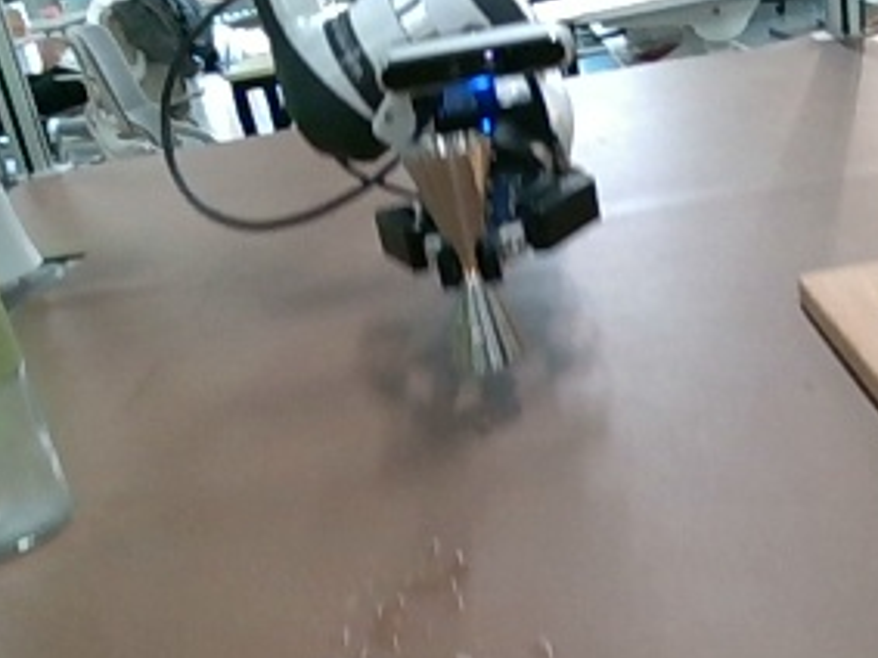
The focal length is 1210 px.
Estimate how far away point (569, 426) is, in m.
0.629
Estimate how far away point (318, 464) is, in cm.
63.4
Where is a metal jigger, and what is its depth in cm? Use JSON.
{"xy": [448, 166], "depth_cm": 61.2}
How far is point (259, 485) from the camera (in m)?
0.621
